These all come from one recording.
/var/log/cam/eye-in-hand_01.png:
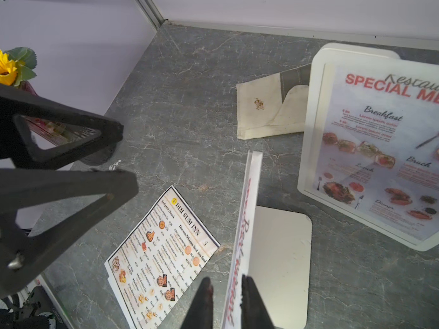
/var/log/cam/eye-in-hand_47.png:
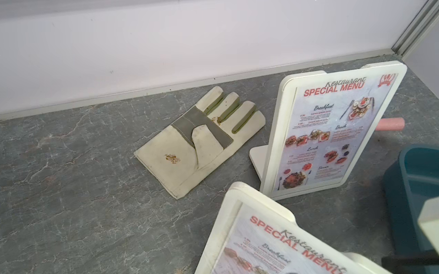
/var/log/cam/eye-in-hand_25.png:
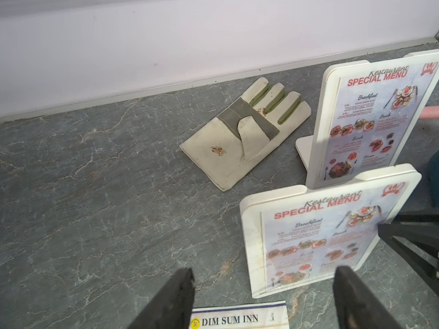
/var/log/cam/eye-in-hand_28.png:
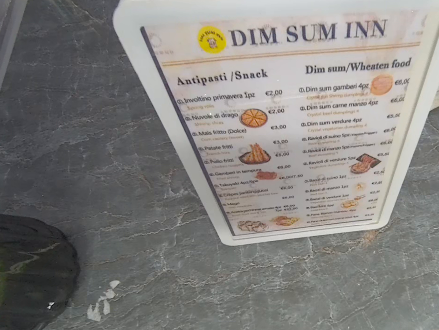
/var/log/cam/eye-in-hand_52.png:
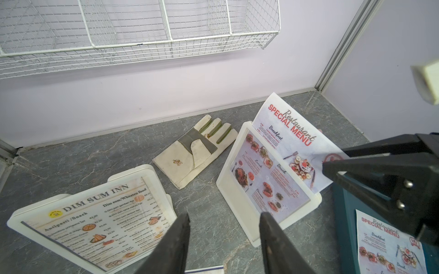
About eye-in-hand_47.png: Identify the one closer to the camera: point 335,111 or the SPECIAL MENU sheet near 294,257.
the SPECIAL MENU sheet near 294,257
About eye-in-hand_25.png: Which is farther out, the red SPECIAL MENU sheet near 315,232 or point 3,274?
point 3,274
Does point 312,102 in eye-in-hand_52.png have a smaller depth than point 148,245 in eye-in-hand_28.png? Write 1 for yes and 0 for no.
0
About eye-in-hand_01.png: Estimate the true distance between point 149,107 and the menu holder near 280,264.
45.9 cm
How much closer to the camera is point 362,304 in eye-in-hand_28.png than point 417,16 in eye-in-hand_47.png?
40.6 cm
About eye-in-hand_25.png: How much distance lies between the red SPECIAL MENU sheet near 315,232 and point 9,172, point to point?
53.6 cm
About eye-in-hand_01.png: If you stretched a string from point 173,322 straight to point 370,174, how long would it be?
35.4 cm
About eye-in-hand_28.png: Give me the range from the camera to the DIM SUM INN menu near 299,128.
20.2 cm
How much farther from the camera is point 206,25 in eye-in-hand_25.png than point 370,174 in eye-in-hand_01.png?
23.6 cm
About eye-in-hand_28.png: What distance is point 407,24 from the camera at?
14.6 cm
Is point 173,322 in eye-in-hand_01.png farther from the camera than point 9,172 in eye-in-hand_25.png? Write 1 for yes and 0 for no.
0
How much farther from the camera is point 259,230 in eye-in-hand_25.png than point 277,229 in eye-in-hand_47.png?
4.9 cm
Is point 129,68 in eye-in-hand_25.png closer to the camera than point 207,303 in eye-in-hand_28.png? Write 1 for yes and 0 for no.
0
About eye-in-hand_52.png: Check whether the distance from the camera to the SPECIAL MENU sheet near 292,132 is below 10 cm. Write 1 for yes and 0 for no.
0
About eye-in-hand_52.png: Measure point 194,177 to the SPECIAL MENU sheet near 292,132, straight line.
31.3 cm
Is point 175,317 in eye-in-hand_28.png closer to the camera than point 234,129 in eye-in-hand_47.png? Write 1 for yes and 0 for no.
1
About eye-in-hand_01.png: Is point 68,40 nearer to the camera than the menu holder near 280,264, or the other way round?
the menu holder near 280,264
